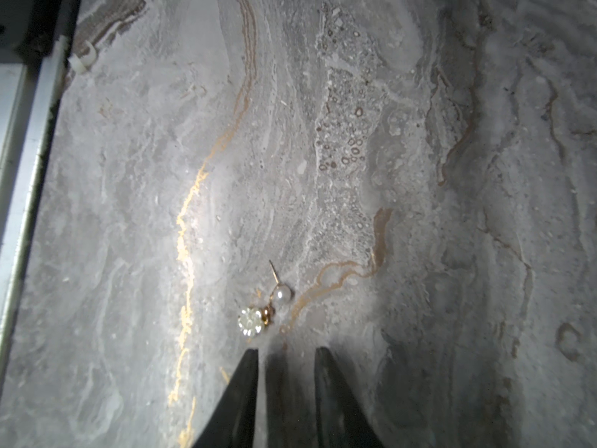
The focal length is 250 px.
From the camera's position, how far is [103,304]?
0.364 ft

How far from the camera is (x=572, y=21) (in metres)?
0.15

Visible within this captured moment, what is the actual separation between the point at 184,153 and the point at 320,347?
0.11m

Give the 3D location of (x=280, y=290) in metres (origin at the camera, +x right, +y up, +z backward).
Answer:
(-0.009, -0.028, -0.116)

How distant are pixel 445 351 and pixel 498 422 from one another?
0.03 metres

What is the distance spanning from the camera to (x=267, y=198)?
12.4 centimetres

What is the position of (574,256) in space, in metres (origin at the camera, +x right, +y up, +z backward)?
(0.131, -0.014, -0.126)

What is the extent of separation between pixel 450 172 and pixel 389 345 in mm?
85

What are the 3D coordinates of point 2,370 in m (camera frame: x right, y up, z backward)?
(-0.127, -0.059, -0.104)

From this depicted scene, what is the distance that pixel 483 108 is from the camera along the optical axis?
13.8 cm

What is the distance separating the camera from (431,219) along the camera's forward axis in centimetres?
12.6

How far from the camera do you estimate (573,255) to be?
126 millimetres

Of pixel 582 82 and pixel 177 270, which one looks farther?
pixel 582 82

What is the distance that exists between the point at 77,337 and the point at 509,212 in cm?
20.8

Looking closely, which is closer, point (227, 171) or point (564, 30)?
point (227, 171)

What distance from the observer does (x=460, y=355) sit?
11.5 cm

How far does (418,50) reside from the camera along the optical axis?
0.14 meters

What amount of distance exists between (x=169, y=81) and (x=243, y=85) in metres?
0.04

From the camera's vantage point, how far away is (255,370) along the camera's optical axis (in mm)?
93

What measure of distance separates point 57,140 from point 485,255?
219mm

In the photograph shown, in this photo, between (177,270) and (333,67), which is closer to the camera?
(177,270)
